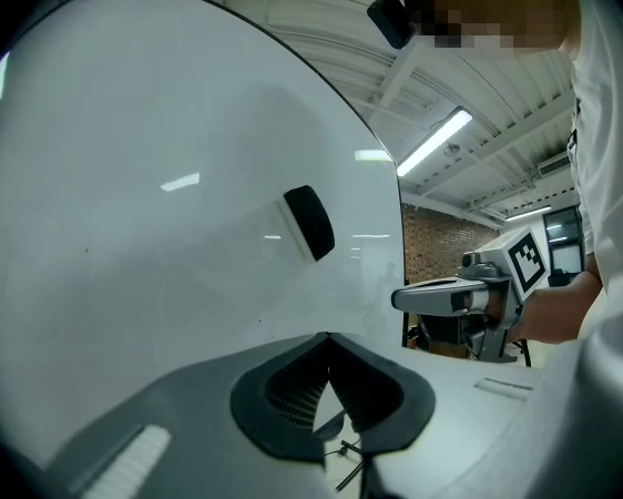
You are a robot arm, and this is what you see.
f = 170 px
| the brick wall located at x=435, y=264 camera range | 266cm. |
| depth at pixel x=215, y=318 | 18cm. |
| pixel x=276, y=155 distance from lens | 26cm. |
| pixel x=190, y=308 depth from viewpoint | 16cm. |
| estimated depth of pixel x=461, y=296 | 13cm. |
